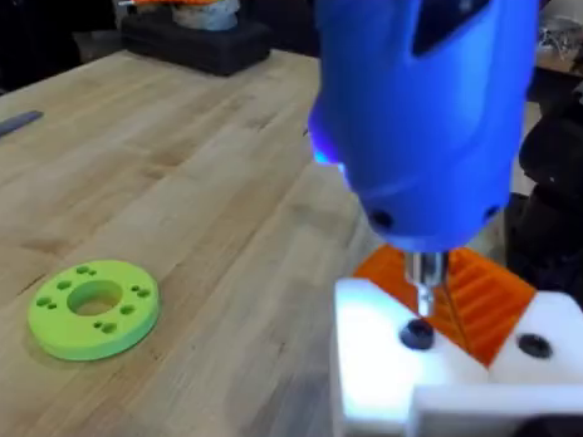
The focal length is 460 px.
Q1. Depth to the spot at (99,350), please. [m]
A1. 0.323 meters, roughly.

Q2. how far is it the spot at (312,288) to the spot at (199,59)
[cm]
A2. Around 55.8 centimeters, point to point.

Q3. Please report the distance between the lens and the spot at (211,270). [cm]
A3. About 41.2 centimeters from the camera.

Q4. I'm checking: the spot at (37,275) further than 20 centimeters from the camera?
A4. Yes

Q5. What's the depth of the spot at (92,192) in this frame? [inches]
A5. I'd estimate 19.6 inches.

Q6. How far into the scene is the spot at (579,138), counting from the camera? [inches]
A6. It's roughly 14.5 inches from the lens.

